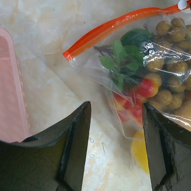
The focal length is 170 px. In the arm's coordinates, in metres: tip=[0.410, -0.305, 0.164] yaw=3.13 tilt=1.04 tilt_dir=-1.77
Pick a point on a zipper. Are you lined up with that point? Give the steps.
Zipper: at (118, 24)
Where the gripper would land if it went straight down: (92, 107)
Offset right in the picture ≈ 0.014 m
Offset up in the picture ≈ 0.098 m
Picture right, in the arm's axes = (cos(yaw), sin(yaw)) = (cos(3.13), sin(3.13)) = (-1.000, 0.012)
Picture up, in the arm's axes = (-sin(yaw), cos(yaw)) = (-0.012, -1.000)
Move = offset right × picture right + offset up × picture up = 0.014 × (-1.000, 0.012) + 0.098 × (-0.012, -1.000) = (-0.015, -0.098) m
New position = tip + move = (0.410, -0.305) + (-0.015, -0.098) = (0.395, -0.403) m
Length of the move = √((-0.015)² + (-0.098)²) = 0.099 m
Lined up (within 0.02 m)? 0.099 ≥ 0.02, so no
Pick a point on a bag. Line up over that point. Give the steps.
Bag: at (162, 85)
Where the gripper would land if it went straight down: (92, 107)
Offset right in the picture ≈ 0.080 m
Offset up in the picture ≈ 0.029 m
Picture right, in the arm's axes = (cos(yaw), sin(yaw)) = (cos(3.13), sin(3.13)) = (-1.000, 0.012)
Picture up, in the arm's axes = (-sin(yaw), cos(yaw)) = (-0.012, -1.000)
Move = offset right × picture right + offset up × picture up = 0.080 × (-1.000, 0.012) + 0.029 × (-0.012, -1.000) = (-0.080, -0.028) m
New position = tip + move = (0.410, -0.305) + (-0.080, -0.028) = (0.330, -0.333) m
Length of the move = √((-0.080)² + (-0.028)²) = 0.085 m
Lined up before moving (within 0.02 m)? 0.085 ≥ 0.02, so no
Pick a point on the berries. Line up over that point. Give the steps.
Berries: at (178, 66)
Where the gripper would land if it went straight down: (92, 107)
Offset right in the picture ≈ 0.097 m
Offset up in the picture ≈ 0.052 m
Picture right, in the arm's axes = (cos(yaw), sin(yaw)) = (cos(3.13), sin(3.13)) = (-1.000, 0.012)
Picture up, in the arm's axes = (-sin(yaw), cos(yaw)) = (-0.012, -1.000)
Move = offset right × picture right + offset up × picture up = 0.097 × (-1.000, 0.012) + 0.052 × (-0.012, -1.000) = (-0.098, -0.051) m
New position = tip + move = (0.410, -0.305) + (-0.098, -0.051) = (0.312, -0.356) m
Length of the move = √((-0.098)² + (-0.051)²) = 0.110 m
Lined up before moving (within 0.02 m)? 0.110 ≥ 0.02, so no
